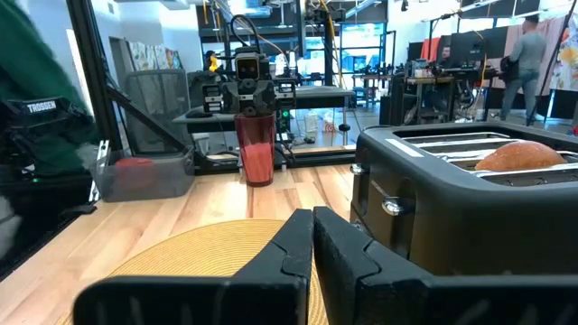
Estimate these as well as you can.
distance camera to the pink cup seen at <256, 148> ... 63.2 cm.
the spot at <451, 139> distance from the pink cup seen at <256, 148> ... 37.1 cm.
real distance the spot at <19, 130> to the spot at <112, 211> ... 34.9 cm.
the spot at <436, 167> depth from viewpoint ... 25.4 cm.
measured distance the spot at <299, 163> to the spot at <436, 167> ... 53.6 cm.
